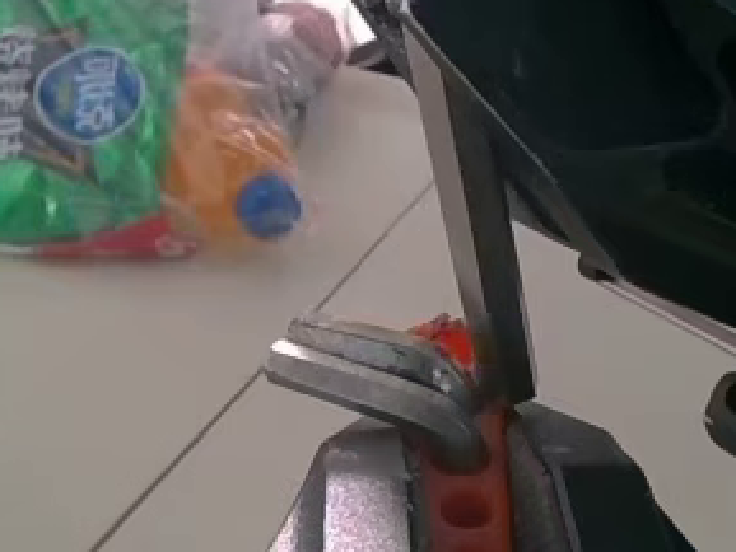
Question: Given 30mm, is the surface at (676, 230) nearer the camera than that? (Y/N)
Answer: N.

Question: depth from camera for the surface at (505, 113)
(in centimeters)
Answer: Maybe 7.5cm.

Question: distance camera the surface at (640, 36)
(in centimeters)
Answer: Estimated at 7.8cm.

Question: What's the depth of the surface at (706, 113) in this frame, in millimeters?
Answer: Somewhere near 79mm.

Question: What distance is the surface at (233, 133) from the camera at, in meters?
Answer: Somewhere near 0.455m.

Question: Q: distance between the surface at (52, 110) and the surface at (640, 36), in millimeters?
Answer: 424mm or so.

